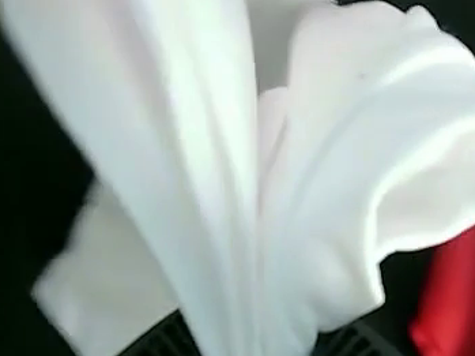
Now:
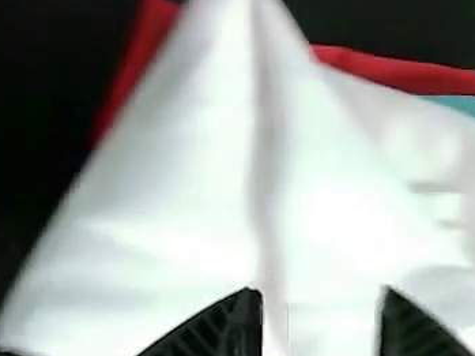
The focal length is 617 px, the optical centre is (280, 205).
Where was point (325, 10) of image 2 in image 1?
out of view
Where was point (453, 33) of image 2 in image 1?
out of view
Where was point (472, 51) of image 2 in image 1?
out of view
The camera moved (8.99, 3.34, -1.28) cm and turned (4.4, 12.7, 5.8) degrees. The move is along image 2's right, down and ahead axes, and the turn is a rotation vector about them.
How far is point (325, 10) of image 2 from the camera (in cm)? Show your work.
In image 1: out of view, so can't triangulate
Depth by eye ≈ 31.3 cm
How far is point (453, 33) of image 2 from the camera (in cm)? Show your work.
In image 1: out of view, so can't triangulate
Depth by eye ≈ 32.7 cm
